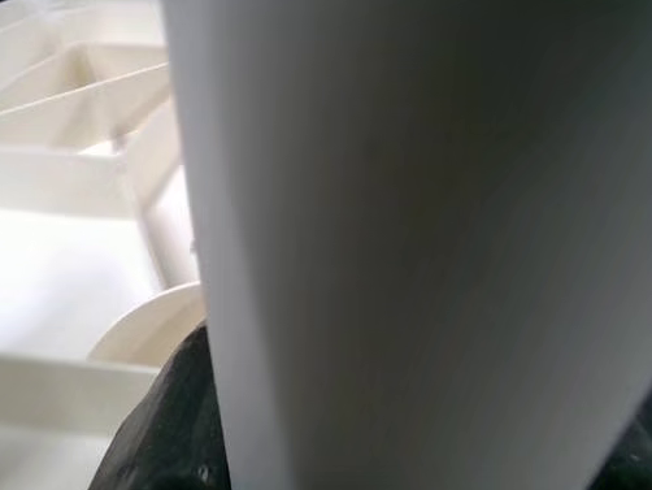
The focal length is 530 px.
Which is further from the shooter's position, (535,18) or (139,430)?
(139,430)

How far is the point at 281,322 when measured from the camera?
55 mm

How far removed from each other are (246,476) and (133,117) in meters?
0.327

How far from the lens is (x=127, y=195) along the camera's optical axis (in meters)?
0.251

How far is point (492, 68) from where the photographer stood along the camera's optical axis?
0.140 ft

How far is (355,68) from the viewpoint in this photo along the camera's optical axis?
1.74 inches

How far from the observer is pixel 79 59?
0.432 meters

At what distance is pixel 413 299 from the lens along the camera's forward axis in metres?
0.052

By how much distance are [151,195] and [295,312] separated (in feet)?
0.719

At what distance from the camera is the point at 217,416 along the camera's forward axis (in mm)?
62

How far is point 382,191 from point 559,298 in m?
0.021

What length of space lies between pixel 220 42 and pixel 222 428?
0.042m

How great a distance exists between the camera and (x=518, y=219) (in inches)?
1.88

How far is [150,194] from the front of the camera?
25.7 cm

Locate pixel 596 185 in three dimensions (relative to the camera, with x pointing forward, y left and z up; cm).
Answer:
(4.7, -2.4, 0.5)

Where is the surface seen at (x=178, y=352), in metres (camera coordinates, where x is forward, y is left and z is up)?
(0.070, 0.020, -0.015)

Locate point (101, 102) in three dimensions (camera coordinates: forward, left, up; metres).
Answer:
(0.352, 0.150, 0.095)
